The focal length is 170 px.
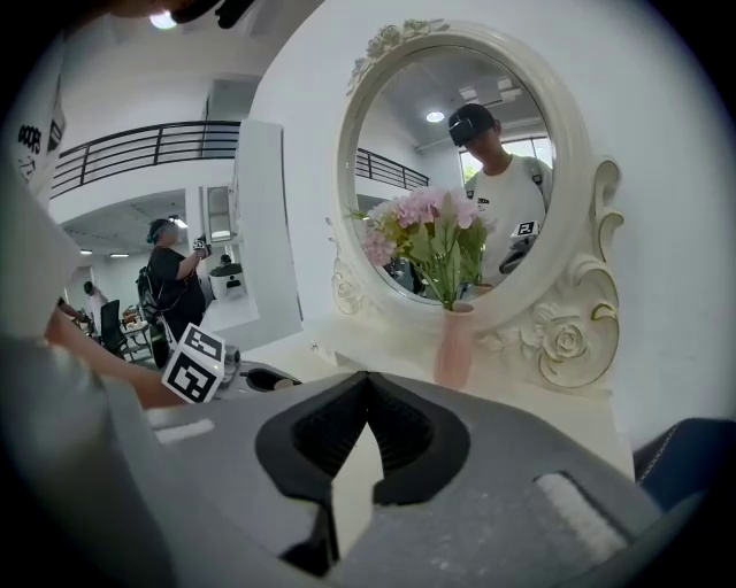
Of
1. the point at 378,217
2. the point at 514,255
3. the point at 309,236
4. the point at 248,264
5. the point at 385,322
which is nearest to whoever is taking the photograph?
the point at 378,217

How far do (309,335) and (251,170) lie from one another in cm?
92.5

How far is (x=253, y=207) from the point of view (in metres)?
0.77

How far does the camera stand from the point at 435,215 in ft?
0.58

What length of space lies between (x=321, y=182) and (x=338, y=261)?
276mm

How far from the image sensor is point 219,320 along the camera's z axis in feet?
2.79

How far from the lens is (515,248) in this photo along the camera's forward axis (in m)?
0.21

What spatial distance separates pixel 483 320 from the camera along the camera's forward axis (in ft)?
0.79

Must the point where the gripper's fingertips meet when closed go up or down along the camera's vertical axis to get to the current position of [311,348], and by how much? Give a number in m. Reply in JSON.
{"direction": "down", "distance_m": 0.143}

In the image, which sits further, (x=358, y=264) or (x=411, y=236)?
(x=358, y=264)

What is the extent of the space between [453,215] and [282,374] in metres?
0.34

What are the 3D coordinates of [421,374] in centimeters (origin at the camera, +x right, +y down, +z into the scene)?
(9.4, 15.1, 28.4)

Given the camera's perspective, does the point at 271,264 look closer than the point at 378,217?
No

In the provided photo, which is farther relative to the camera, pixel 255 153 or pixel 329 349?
pixel 255 153

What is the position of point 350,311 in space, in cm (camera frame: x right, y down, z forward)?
(-5.7, 6.8, 53.2)

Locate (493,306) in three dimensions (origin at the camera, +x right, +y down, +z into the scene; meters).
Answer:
(0.189, 0.024, 0.229)

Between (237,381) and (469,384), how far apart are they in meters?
0.35

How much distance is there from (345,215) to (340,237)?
6.2 cm

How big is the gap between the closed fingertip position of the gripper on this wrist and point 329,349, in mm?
366

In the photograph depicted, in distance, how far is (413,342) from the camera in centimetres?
37.0

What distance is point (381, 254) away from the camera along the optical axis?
179 mm

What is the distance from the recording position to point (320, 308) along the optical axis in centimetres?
75.6

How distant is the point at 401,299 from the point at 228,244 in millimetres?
1838

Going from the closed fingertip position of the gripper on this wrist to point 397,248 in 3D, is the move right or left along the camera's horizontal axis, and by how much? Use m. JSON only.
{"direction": "right", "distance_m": 0.037}

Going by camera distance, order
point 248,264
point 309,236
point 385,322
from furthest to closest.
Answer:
1. point 248,264
2. point 309,236
3. point 385,322

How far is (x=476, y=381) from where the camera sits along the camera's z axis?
23.9 centimetres

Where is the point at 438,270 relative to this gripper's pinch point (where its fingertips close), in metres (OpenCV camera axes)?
(0.098, -0.078, 0.110)
